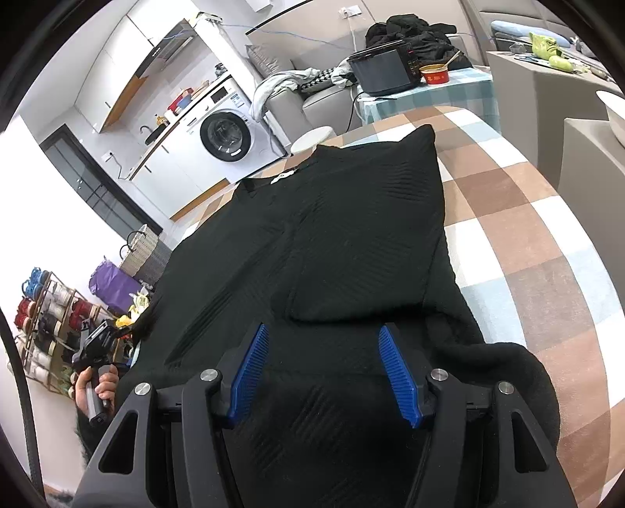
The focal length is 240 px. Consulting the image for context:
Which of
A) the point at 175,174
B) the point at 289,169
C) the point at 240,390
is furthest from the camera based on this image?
the point at 175,174

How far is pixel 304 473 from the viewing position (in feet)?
0.44

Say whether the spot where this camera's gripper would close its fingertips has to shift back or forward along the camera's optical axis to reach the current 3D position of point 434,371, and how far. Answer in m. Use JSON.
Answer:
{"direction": "back", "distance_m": 0.053}

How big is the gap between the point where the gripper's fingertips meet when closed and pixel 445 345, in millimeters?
79

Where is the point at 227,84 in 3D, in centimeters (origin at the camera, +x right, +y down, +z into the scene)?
(-82.1, -160.3, 148.6)

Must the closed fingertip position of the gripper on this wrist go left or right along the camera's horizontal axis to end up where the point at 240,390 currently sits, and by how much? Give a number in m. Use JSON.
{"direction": "left", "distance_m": 0.031}

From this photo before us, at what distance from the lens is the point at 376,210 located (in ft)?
0.80

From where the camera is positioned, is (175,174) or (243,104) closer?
(243,104)

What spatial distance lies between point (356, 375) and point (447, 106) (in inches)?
19.85

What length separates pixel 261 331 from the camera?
4.35 inches

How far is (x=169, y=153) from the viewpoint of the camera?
2.08 meters

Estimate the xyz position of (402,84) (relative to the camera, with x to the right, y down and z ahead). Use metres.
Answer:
(0.339, -0.787, 0.743)

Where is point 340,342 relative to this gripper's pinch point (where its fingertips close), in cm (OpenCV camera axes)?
(1.3, 2.0, 5.6)

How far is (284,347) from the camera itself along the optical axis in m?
0.21

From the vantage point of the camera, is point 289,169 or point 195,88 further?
point 195,88

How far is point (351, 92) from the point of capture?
4.320ft

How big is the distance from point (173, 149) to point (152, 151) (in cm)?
35.4

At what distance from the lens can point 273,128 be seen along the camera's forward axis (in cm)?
181.6

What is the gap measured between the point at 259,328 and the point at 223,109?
2.28 meters

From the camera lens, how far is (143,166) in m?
2.18

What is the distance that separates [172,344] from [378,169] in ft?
1.24

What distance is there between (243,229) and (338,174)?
17.7 centimetres

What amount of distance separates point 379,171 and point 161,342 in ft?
1.35

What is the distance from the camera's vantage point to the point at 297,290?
0.24 m

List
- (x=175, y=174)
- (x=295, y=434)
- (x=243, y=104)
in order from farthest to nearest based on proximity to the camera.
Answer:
(x=175, y=174), (x=243, y=104), (x=295, y=434)

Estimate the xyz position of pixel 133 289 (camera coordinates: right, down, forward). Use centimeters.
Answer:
(-142.7, 13.8, 139.4)
